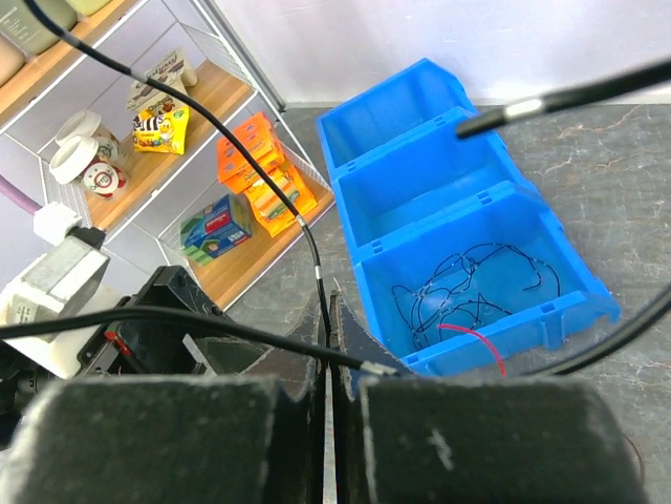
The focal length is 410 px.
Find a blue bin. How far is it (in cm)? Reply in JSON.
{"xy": [518, 284], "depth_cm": 50.5}
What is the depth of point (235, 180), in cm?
66.2
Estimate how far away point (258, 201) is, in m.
0.68
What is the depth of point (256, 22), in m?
0.81
